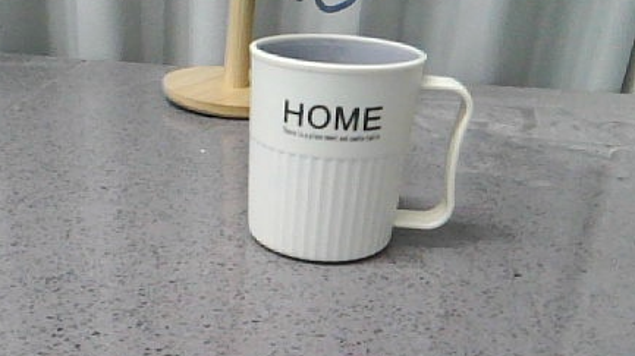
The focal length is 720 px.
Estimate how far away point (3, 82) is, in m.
0.650
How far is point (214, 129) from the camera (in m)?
0.554
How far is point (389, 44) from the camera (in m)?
0.366
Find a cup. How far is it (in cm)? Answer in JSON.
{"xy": [333, 148], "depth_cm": 32.8}
